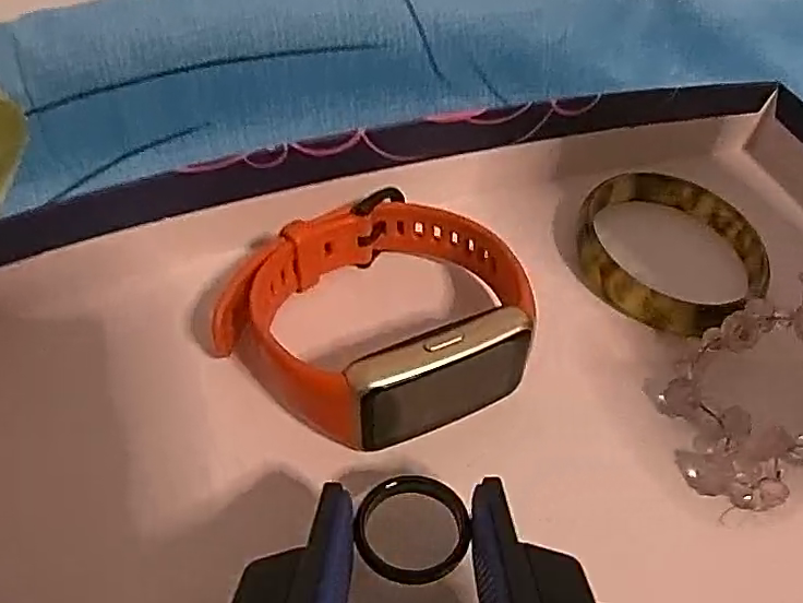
Measured side to side, is the orange watch @ x=434, y=378 larger than 40mm? (Y/N)
Y.
distance the orange watch @ x=434, y=378 and the tray @ x=76, y=482
Answer in millimetres. Tell me briefly.
approx 82mm
Compute the depth of the tray @ x=76, y=482 in camera coordinates. Answer in millimetres. Answer in a sentence.
It's about 134mm away.
Compute the depth of the orange watch @ x=434, y=378 in camera coordinates. Answer in millimetres. Tell me briefly.
Around 136mm.
